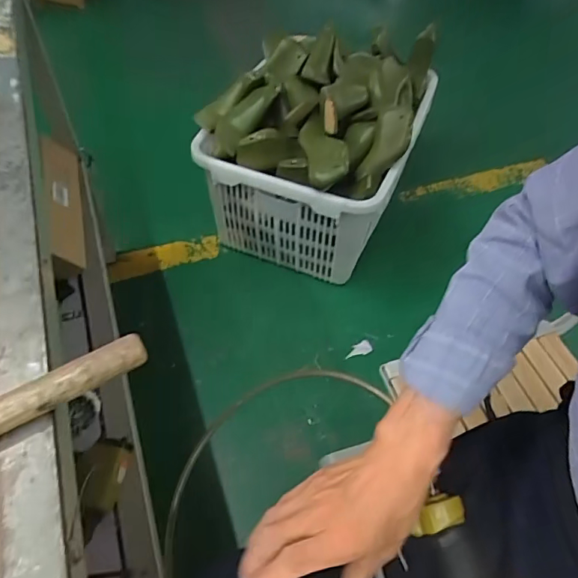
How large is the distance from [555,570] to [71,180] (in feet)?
3.261

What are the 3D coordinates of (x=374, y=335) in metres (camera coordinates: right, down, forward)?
(0.218, 0.117, 1.244)

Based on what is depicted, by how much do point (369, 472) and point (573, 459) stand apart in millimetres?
140

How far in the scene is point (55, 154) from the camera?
0.965 m

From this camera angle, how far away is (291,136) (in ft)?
3.597

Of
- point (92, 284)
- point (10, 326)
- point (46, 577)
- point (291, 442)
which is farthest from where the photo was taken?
point (291, 442)

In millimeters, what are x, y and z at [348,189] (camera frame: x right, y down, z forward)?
(130, -217, 1070)

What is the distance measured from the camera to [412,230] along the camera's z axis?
60.26 inches

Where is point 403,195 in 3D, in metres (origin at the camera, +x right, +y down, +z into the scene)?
(0.340, -0.280, 1.457)

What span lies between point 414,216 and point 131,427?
111.2 centimetres

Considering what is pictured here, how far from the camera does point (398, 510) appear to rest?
36.4 centimetres

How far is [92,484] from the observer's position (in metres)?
0.628

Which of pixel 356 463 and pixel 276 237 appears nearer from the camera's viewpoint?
pixel 356 463

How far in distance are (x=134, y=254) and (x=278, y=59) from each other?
2.115 ft

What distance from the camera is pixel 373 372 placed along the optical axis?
1185 mm

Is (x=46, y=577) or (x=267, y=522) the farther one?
(x=267, y=522)

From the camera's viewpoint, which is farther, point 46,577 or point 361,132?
point 361,132

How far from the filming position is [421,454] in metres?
0.372

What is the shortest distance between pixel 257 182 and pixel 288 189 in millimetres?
72

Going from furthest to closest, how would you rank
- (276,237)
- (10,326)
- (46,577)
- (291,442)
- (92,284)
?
(276,237)
(291,442)
(92,284)
(10,326)
(46,577)

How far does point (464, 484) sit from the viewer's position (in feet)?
1.461

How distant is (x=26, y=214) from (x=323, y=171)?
28.33 inches

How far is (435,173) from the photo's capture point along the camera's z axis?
1.492m
